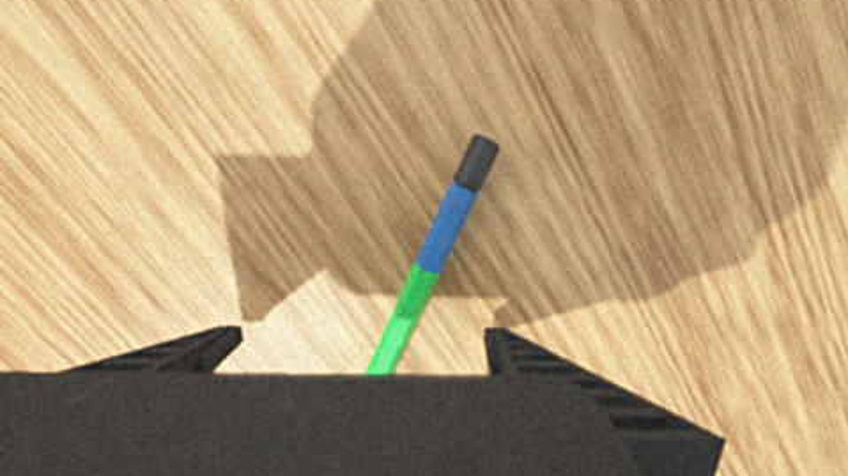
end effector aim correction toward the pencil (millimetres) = right 23 / up 28
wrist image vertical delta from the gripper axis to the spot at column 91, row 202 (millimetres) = up 41
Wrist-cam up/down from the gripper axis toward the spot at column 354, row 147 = up
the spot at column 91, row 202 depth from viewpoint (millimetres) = 125
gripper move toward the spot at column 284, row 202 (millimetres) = left 23 / up 41 / forward 7
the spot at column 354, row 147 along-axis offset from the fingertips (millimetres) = 7
